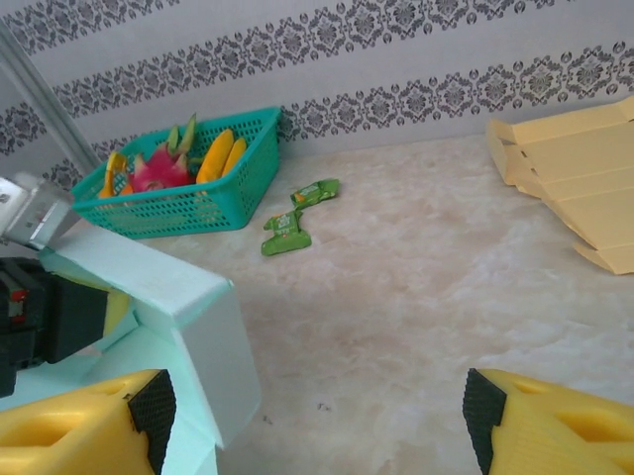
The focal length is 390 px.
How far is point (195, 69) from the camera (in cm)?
69.8
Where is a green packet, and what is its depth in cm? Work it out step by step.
Location: (322, 190)
Endpoints: (292, 202), (339, 184)
Size in pixels = √((339 - 292)² + (202 - 184)²) = 50 px
Physical size ≈ 7.8 cm
Distance = focal length × physical size / size in pixels = 390 × 7.8 / 50 = 60.8 cm
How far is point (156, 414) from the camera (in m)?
0.09
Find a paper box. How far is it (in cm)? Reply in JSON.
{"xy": [181, 327], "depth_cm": 18.7}
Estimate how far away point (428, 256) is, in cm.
45.2
